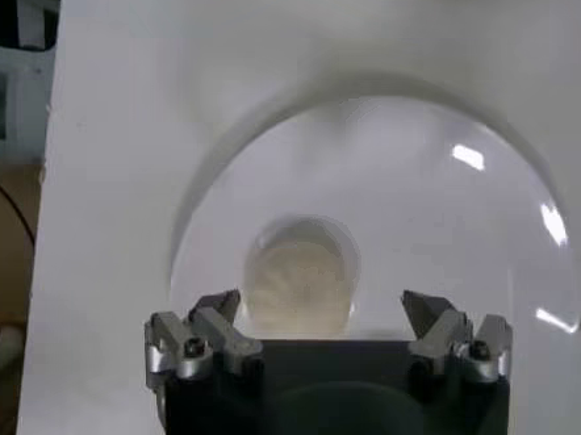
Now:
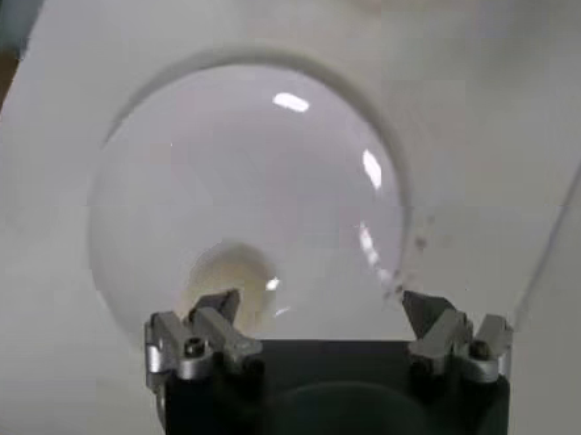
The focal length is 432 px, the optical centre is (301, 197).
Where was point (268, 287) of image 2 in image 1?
hidden
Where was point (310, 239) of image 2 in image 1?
[454, 297]
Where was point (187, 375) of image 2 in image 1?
on the gripper
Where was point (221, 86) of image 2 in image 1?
[294, 141]
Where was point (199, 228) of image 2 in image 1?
[313, 326]
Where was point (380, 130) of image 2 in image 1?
[500, 134]
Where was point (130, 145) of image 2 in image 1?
[203, 251]
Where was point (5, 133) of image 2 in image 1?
[48, 281]
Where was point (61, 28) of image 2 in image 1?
[77, 131]
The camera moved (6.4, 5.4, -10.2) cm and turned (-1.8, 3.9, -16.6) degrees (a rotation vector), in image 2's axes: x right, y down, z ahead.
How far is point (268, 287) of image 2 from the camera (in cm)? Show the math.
Match in image 1: hidden, so can't triangulate
Estimated depth ~ 46.1 cm
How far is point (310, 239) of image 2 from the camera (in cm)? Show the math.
Match in image 1: (454, 297)
Lens distortion: small
Without the rotation = (454, 297) rotated by (1.8, -3.9, 16.6) degrees = (389, 315)
Parallax in x = 389 - 310 = 79 px
Pixels from centre = 389 - 301 = 88 px
Depth = (focal length * move right - pixels from centre * move ahead) / parallax = (432 * 6.4 - 88 * (-10.2)) / 79 = (2764.8 - (-897.6)) / 79 = 3662.4 / 79 = 46.4 cm
